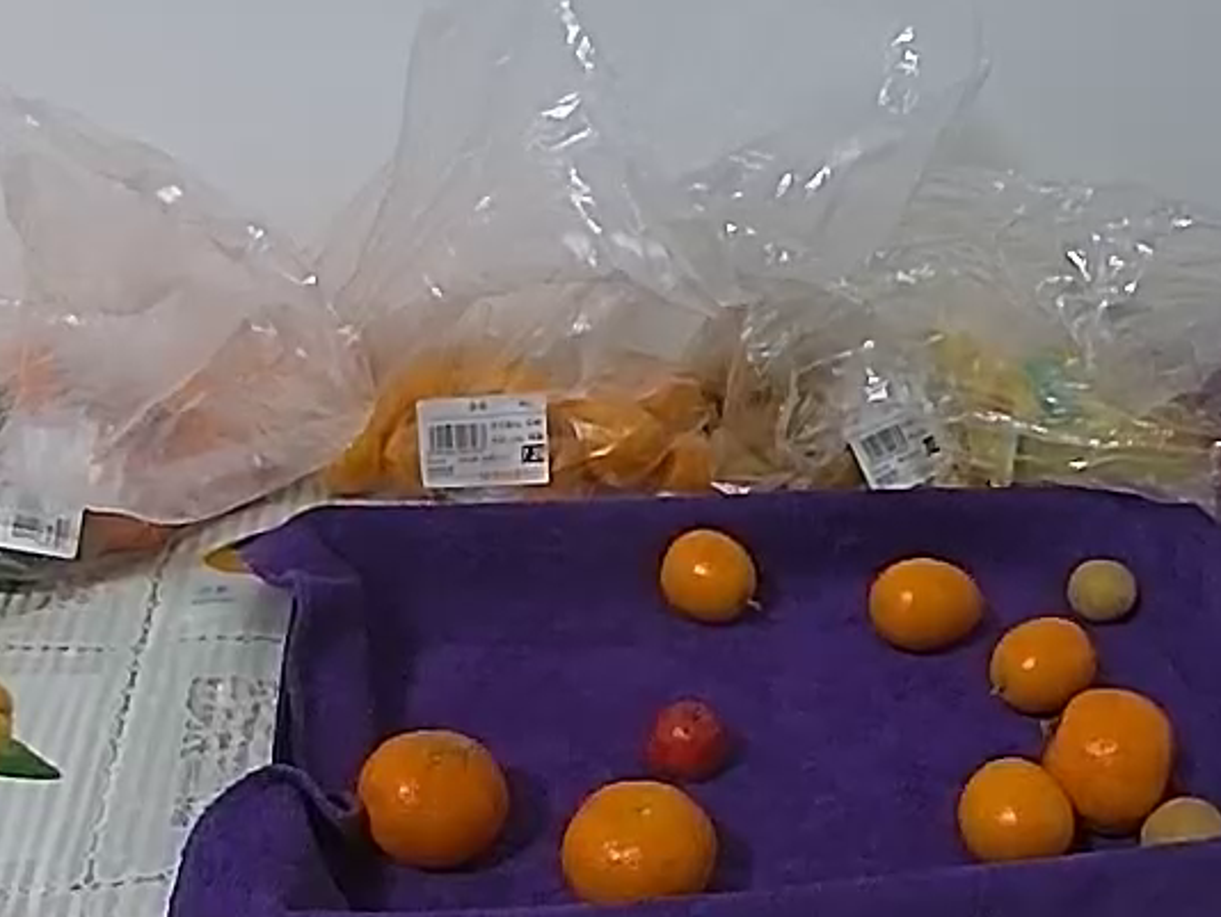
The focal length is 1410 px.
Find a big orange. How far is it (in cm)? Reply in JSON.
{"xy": [435, 790], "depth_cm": 37.7}
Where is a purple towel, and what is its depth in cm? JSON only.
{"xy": [511, 625], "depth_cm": 49.4}
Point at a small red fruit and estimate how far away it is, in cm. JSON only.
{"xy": [689, 739], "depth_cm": 42.6}
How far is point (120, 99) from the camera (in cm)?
55.5
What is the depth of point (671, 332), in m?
0.553
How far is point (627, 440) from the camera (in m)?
0.559
